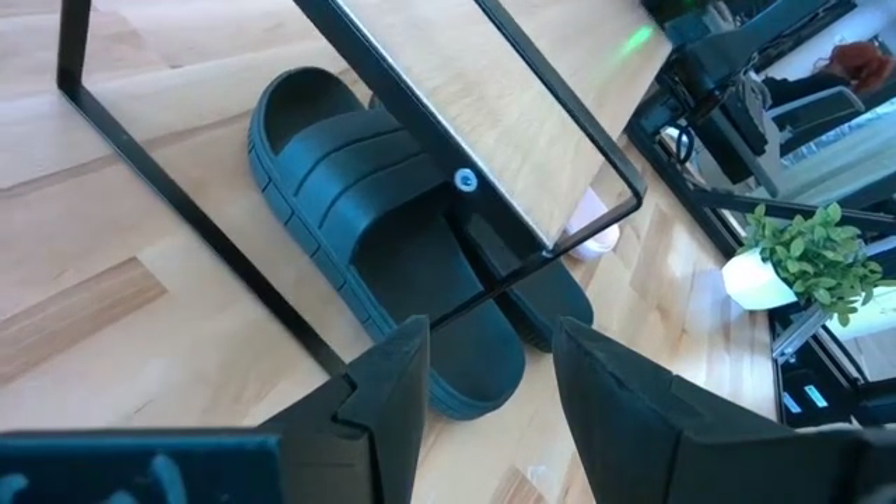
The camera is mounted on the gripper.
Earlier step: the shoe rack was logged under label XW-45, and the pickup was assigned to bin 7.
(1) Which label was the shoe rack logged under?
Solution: The shoe rack was logged under label XW-45.
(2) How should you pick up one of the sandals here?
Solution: Grip it gently by the strap or the side of the sole, keeping the gripper clear of the metal frame bars.
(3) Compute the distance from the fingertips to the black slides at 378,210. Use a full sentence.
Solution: Measured from the fingertips, the black slides at 378,210 are 15.2 cm away.
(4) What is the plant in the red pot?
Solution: The pot is white, not red; it holds a leafy green plant.
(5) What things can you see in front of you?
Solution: I can see dark slide sandals, a black metal frame with a wooden top, a leafy plant in a white pot, and a person in the background.
